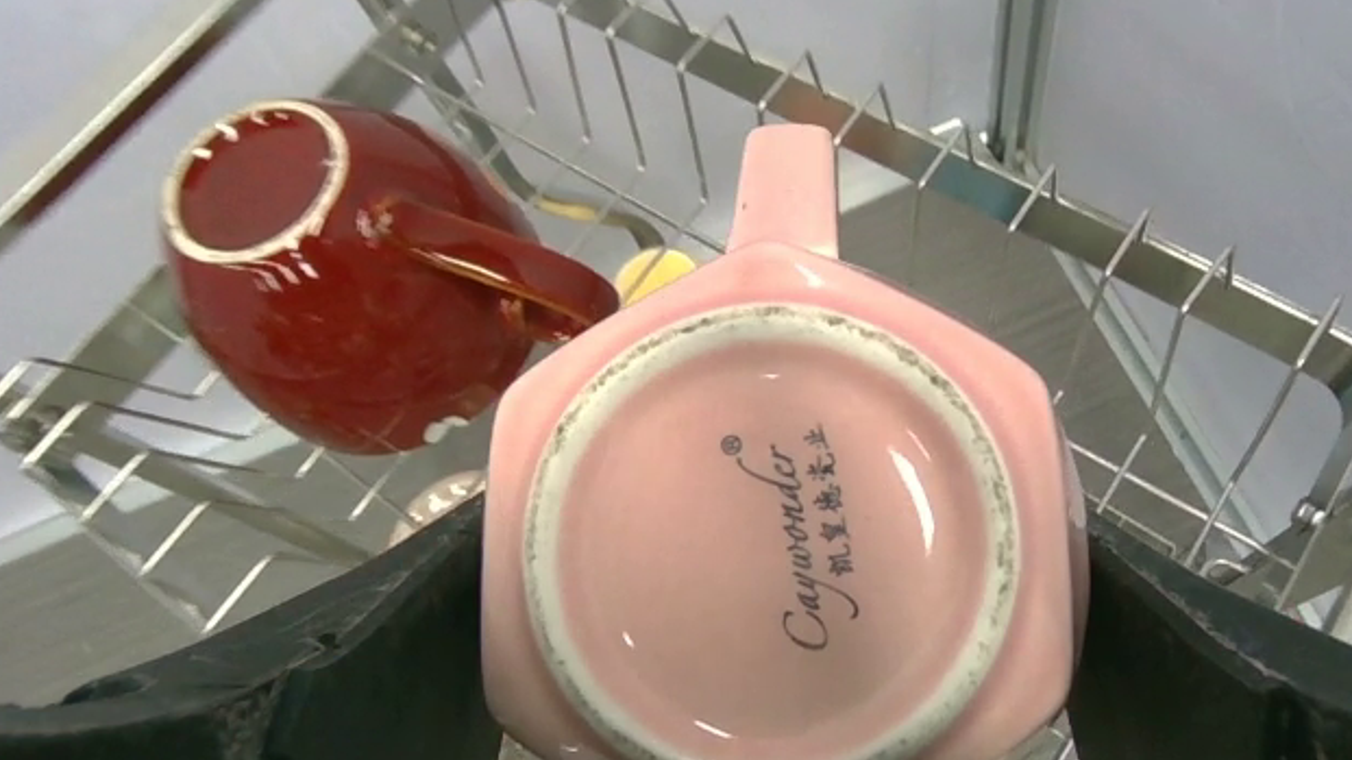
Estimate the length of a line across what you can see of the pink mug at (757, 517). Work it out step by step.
Physical size ≈ 6.2 cm
Edge pixels: (572, 342), (1007, 754)
Size in the image = sqrt((1007 - 572)^2 + (754 - 342)^2) = 599 px
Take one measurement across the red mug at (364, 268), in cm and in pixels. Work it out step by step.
Physical size ≈ 10.1 cm
Edge pixels: (247, 398), (465, 158)
Size in the image = sqrt((465 - 247)^2 + (398 - 158)^2) = 324 px
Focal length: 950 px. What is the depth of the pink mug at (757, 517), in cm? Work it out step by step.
Depth = focal length * physical size / size in the image = 950 * 6.2 / 599 = 9.8 cm
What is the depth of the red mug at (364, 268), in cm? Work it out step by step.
Depth = focal length * physical size / size in the image = 950 * 10.1 / 324 = 29.6 cm
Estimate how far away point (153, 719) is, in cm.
6.2
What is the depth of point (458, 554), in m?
0.115
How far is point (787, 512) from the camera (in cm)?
9.5
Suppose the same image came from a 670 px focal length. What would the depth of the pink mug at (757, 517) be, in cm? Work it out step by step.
Depth = focal length * physical size / size in the image = 670 * 6.2 / 599 = 6.9 cm
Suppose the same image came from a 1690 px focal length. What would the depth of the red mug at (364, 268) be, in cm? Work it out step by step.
Depth = focal length * physical size / size in the image = 1690 * 10.1 / 324 = 52.7 cm
